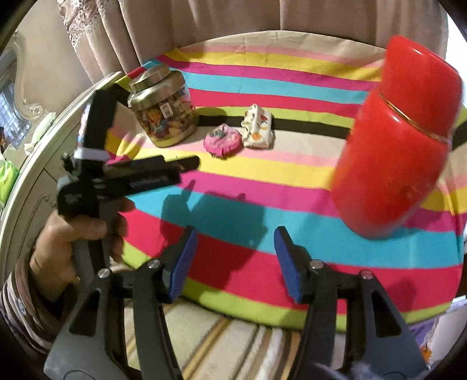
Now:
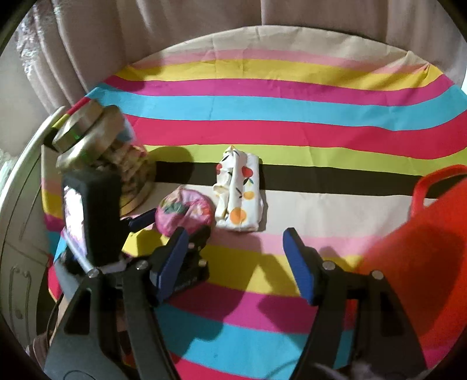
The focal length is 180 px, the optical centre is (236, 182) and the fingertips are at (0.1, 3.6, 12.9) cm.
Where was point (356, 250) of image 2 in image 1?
[333, 165]
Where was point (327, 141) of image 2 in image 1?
[321, 109]
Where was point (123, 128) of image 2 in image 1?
[183, 86]
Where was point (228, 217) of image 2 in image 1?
[250, 136]
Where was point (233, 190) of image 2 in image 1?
[254, 123]
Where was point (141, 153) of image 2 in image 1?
[191, 105]
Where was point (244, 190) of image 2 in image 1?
[261, 125]
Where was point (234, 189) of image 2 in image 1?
[255, 123]
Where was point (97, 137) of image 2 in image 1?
[165, 87]
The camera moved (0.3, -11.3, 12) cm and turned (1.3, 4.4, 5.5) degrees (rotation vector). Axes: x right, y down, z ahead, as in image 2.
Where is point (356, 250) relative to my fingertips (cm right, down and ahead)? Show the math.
Match in image 1: (333, 165)
Lens distortion: too large to triangulate
Estimated depth: about 15.8 cm
Right of the camera: about 13.6 cm
Down from the camera: about 7.7 cm
From the fingertips = (right, down, depth) - fingertips = (13.6, 7.7, 15.8) - (0.1, 3.6, 12.9) = (13.5, 4.1, 2.9) cm
If I closed now, would that point be between the fingertips? no
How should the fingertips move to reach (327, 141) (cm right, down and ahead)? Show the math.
Match in image 1: (321, 109)
Lens distortion: too large to triangulate
Estimated depth: about 26.3 cm
Right of the camera: about 15.0 cm
Down from the camera: about -6.6 cm
From the fingertips = (right, down, depth) - fingertips = (15.0, -6.6, 26.3) - (0.1, 3.6, 12.9) = (14.9, -10.2, 13.4) cm
If I closed now, would that point be between the fingertips? no
